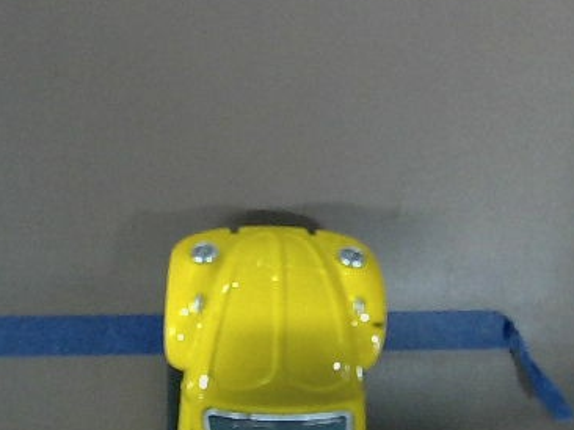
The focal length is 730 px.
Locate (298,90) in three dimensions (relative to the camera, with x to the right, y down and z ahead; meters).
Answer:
(0.003, -0.031, 0.182)

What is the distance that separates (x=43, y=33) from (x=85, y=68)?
13mm

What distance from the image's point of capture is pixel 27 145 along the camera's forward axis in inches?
6.81

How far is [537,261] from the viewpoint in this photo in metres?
0.194

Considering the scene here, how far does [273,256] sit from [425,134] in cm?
5.9

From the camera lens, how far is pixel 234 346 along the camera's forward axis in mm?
145

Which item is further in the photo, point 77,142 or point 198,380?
point 77,142

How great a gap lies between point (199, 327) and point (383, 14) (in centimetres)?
9.1

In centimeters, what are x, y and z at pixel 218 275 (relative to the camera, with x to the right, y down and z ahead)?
(-1.4, 1.3, 15.1)

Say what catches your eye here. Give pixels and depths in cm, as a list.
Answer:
- car (273, 402): 14.2 cm

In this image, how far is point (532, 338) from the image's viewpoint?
0.640 feet

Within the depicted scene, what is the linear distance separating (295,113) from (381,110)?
22 millimetres

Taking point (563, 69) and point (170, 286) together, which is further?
point (563, 69)

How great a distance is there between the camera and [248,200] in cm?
18.2

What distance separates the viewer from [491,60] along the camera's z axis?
7.45 inches

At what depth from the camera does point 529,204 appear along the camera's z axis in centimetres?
19.3

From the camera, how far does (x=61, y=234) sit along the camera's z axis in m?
0.176
